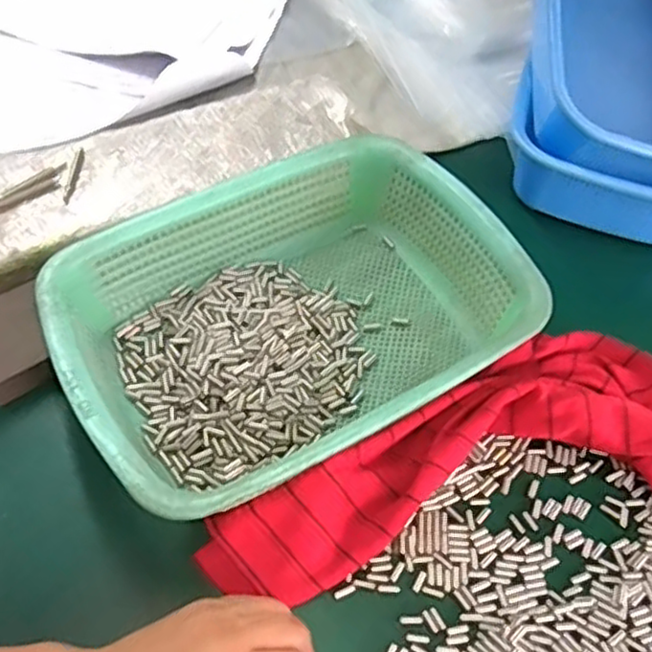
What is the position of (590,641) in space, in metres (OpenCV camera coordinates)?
(0.157, 0.187, 0.408)

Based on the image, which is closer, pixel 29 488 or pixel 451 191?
pixel 29 488

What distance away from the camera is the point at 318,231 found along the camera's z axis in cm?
57.0

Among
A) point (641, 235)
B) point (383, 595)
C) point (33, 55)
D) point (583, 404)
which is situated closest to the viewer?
point (383, 595)

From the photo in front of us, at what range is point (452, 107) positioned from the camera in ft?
2.27

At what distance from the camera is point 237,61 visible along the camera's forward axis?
0.69 metres

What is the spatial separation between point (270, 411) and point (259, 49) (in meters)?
0.44

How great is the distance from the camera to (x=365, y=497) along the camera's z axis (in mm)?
433

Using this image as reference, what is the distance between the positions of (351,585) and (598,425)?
19.4 cm

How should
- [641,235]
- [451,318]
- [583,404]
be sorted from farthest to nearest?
[641,235]
[451,318]
[583,404]

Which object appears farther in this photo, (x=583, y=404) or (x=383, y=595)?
(x=583, y=404)

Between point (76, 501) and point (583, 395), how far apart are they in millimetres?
340

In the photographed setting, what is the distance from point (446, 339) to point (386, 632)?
0.21m

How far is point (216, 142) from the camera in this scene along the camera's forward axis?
0.59 meters

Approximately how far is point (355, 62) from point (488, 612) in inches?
21.90

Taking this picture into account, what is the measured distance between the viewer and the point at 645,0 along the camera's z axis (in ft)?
2.21

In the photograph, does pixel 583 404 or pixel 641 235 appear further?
pixel 641 235

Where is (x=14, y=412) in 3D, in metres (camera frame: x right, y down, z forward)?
(-0.210, 0.058, 0.472)

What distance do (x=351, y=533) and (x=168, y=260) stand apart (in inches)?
9.28

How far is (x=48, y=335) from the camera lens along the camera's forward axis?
42.1 centimetres

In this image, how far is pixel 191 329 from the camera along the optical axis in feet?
1.63

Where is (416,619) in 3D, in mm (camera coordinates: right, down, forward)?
(54, 174, 411)

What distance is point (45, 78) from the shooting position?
674mm
